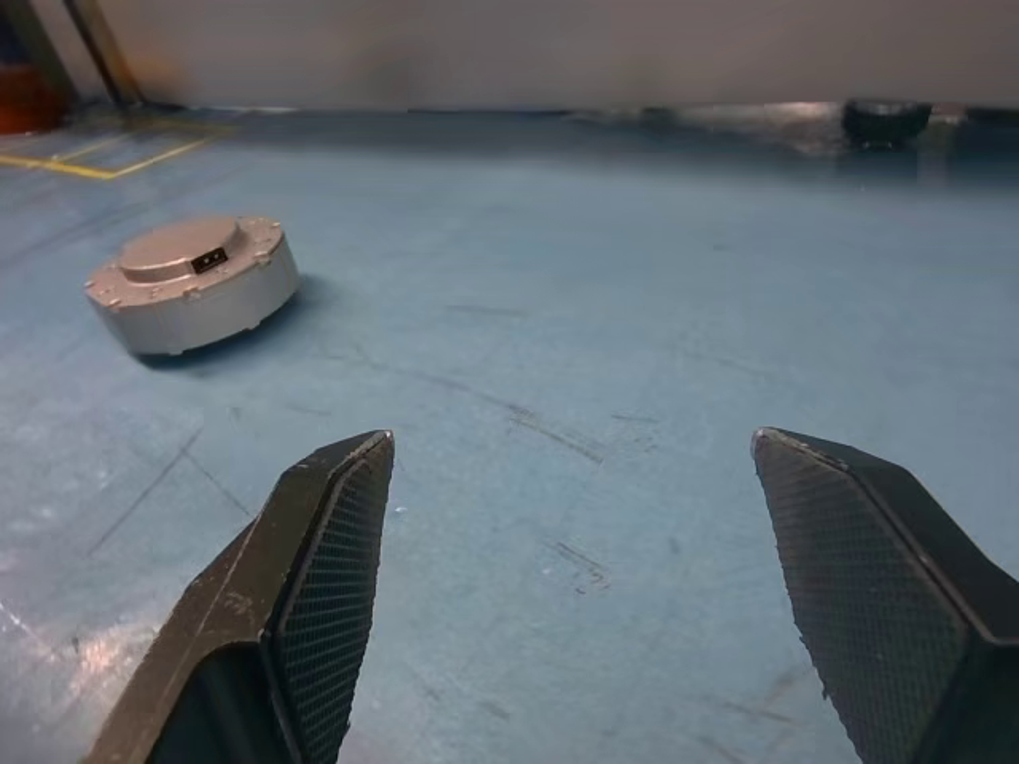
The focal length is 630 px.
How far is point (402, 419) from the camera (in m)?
0.231
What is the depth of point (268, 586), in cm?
6.5
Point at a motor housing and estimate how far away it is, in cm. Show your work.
Pixel: (193, 284)
Endpoints: (98, 314), (290, 250)
Apparent span = √((290 − 98)² + (314 − 250)²) = 202 px
True span ≈ 8.9 cm
Distance = focal length × true span / apparent span = 630 × 8.9 / 202 = 27.8 cm
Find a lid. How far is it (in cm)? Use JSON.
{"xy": [187, 249], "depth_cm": 28.6}
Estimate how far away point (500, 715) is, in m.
0.142
